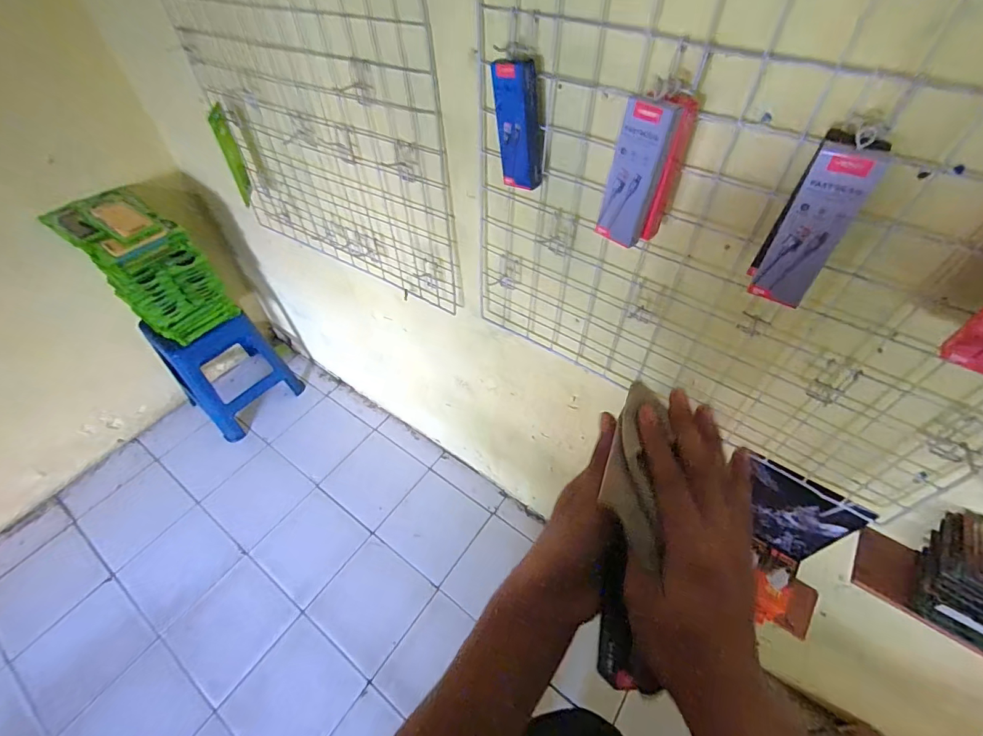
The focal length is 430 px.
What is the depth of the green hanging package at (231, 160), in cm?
104.5
